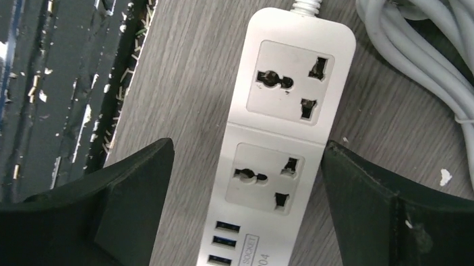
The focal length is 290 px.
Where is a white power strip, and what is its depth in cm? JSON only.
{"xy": [299, 49], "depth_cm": 12.8}
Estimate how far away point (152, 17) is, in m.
0.16
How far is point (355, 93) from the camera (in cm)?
16.1
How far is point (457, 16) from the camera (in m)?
0.12
